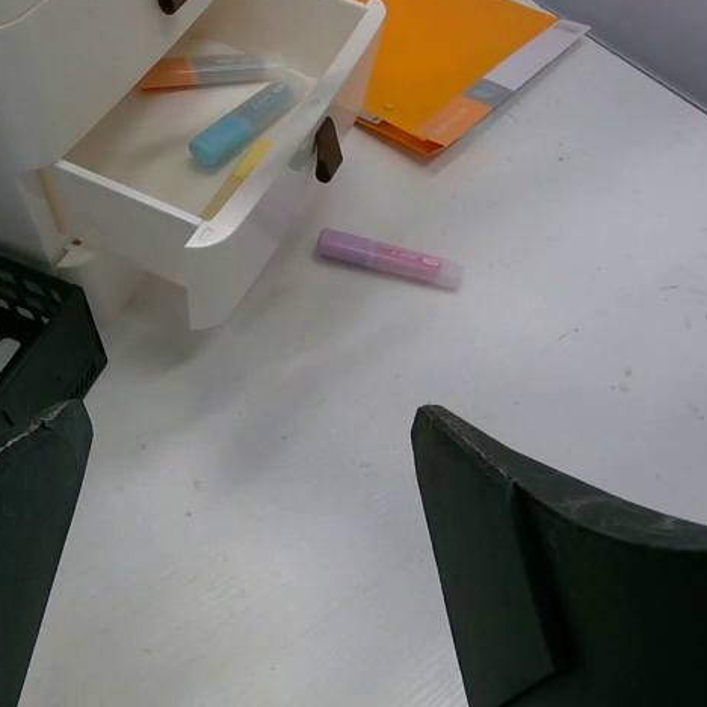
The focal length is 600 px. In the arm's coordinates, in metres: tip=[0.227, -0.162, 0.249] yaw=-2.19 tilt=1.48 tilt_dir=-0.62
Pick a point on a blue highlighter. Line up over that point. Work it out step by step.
Blue highlighter: at (272, 101)
Spot straight below the gripper: (232, 603)
Offset right in the picture ≈ 0.012 m
Offset up in the picture ≈ 0.319 m
Picture right, in the arm's axes = (cos(yaw), sin(yaw)) = (cos(-2.19), sin(-2.19)) = (-0.580, -0.814)
Picture up, in the arm's axes = (-sin(yaw), cos(yaw)) = (0.814, -0.580)
Move = offset right × picture right + offset up × picture up = 0.012 × (-0.580, -0.814) + 0.319 × (0.814, -0.580) = (0.253, -0.195) m
Goal = tip + move = (0.227, -0.162) + (0.253, -0.195) = (0.480, -0.357) m
Distance to move = √(0.253² + (-0.195)²) = 0.319 m
Lined up before the move (within 0.02 m)? 0.319 ≥ 0.02, so no
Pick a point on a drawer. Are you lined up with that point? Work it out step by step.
Drawer: at (127, 192)
Spot straight below the gripper: (232, 603)
Offset right in the picture ≈ -0.064 m
Offset up in the picture ≈ 0.168 m
Picture right, in the arm's axes = (cos(yaw), sin(yaw)) = (cos(-2.19), sin(-2.19)) = (-0.580, -0.814)
Picture up, in the arm's axes = (-sin(yaw), cos(yaw)) = (0.814, -0.580)
Move = offset right × picture right + offset up × picture up = -0.064 × (-0.580, -0.814) + 0.168 × (0.814, -0.580) = (0.174, -0.045) m
Goal = tip + move = (0.227, -0.162) + (0.174, -0.045) = (0.401, -0.207) m
Distance to move = √(0.174² + (-0.045)²) = 0.180 m
Lined up (within 0.02 m)? 0.180 ≥ 0.02, so no
